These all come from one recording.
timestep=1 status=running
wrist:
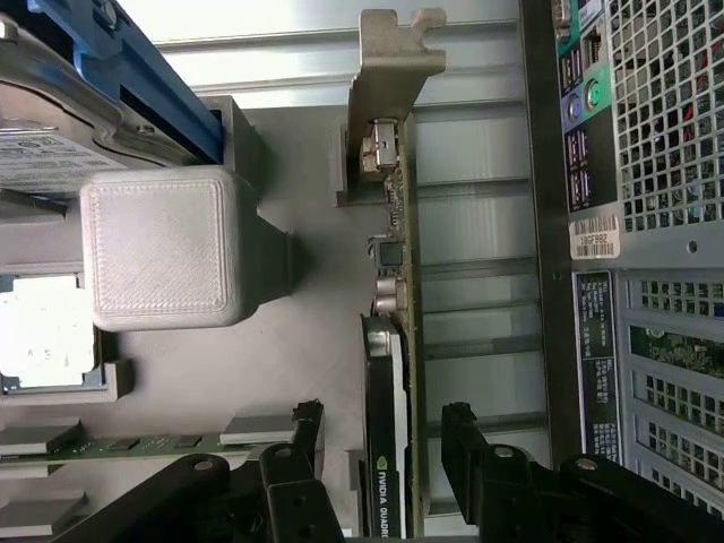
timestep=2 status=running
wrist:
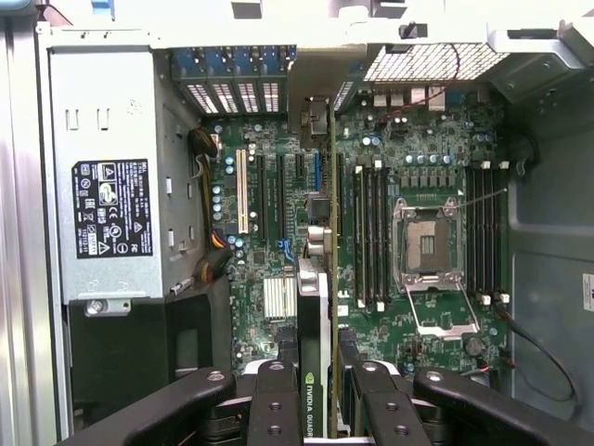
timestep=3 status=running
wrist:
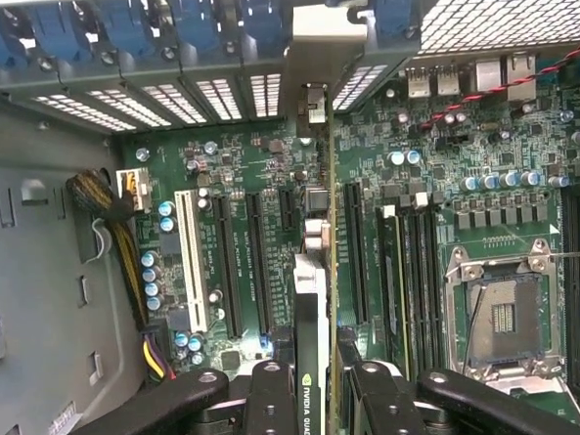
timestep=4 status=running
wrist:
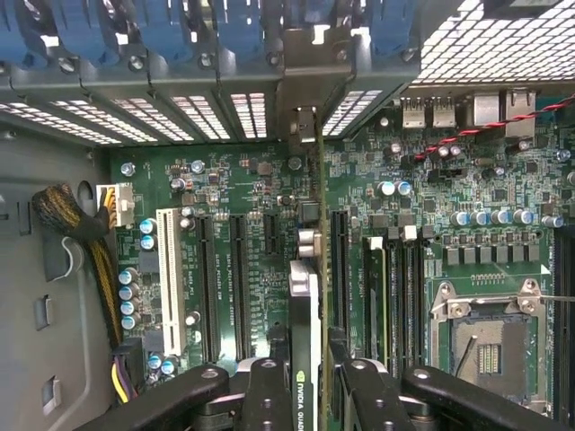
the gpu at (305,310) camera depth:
14.0 cm
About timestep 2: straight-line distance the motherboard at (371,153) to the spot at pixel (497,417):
33.5 cm
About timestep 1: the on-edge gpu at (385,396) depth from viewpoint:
14.2 cm
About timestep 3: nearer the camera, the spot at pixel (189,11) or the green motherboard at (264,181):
the spot at pixel (189,11)
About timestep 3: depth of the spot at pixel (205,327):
23.2 cm
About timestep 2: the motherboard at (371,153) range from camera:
39.4 cm
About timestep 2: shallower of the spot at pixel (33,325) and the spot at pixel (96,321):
the spot at pixel (96,321)
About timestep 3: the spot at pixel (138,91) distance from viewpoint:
14.8 cm
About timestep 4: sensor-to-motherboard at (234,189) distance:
21.6 cm
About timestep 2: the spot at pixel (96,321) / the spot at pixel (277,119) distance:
25.7 cm
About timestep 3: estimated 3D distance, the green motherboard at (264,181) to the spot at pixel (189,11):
13.6 cm
